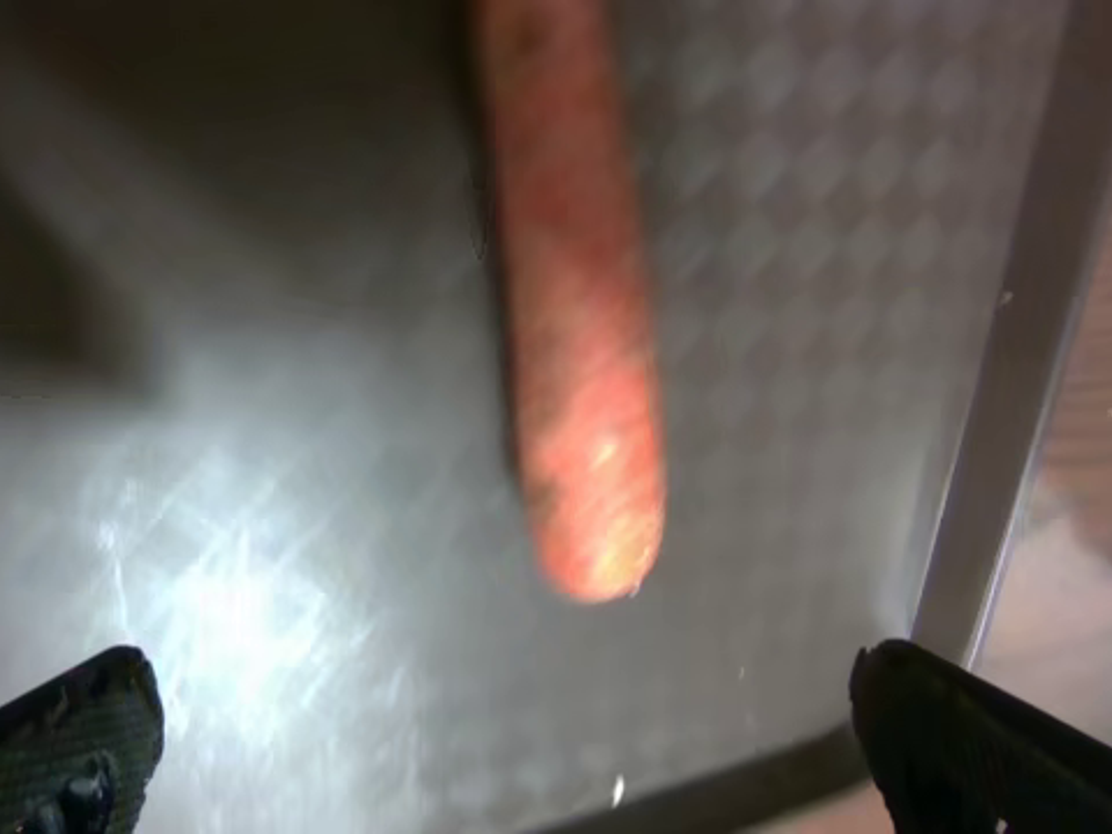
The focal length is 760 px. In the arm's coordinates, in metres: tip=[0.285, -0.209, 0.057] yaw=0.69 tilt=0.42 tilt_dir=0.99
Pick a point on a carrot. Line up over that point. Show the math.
Carrot: at (584, 385)
Going straight down, the gripper lands at: (368, 485)
Error right in the image ≈ 0.035 m
Error up in the image ≈ 0.025 m
Image right, in the arm's axes = (cos(yaw), sin(yaw)) = (cos(0.69), sin(0.69)) = (0.771, 0.637)
Image up, in the arm's axes = (-sin(yaw), cos(yaw)) = (-0.637, 0.771)
Move = error right · image right + error up · image up = 0.035 · (0.771, 0.637) + 0.025 · (-0.637, 0.771) = (0.011, 0.042) m
Target = tip + move = (0.285, -0.209) + (0.011, 0.042) = (0.296, -0.167) m
Length of the move = √(0.011² + 0.042²) = 0.043 m
Lined up already (within 0.02 m)? 0.043 ≥ 0.02, so no
